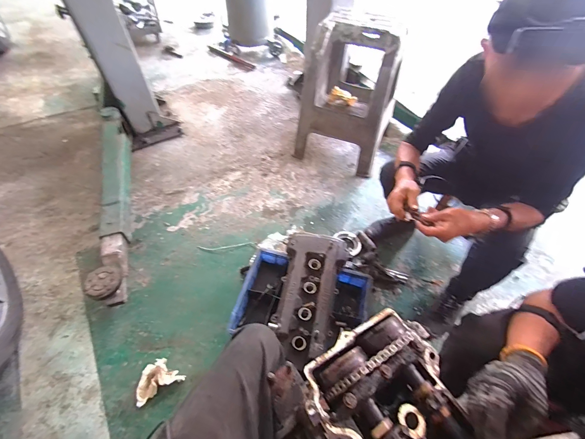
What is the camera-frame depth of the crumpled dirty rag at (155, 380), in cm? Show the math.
Opposite edges: (135, 406), (185, 375)
Physical size across the line of sight ~ 17.9 cm
Size in pixels = sqrt((185 - 135)**2 + (406 - 375)**2) = 59 px
Focal length ~ 280 px
Distance = focal length * physical size / size in pixels = 280 * 17.9 / 59 = 84.9 cm
